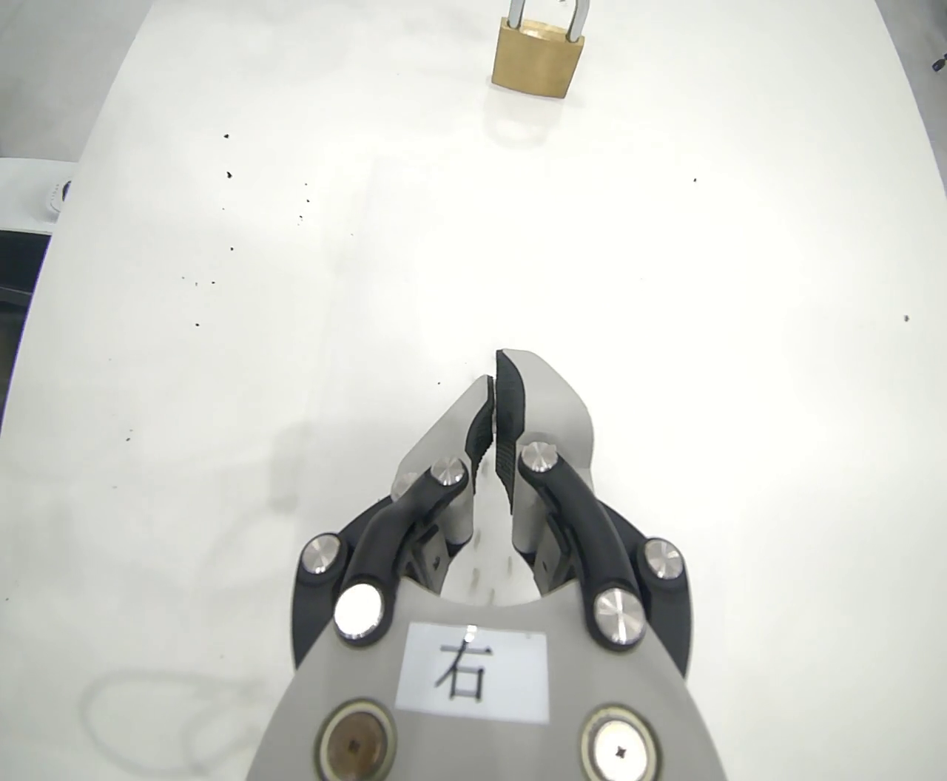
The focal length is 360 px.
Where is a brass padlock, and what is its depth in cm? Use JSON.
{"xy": [537, 58], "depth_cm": 17.8}
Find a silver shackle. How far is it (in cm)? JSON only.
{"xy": [514, 20], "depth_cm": 16.7}
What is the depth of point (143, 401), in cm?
14.0
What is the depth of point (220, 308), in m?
0.15
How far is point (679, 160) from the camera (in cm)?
19.0
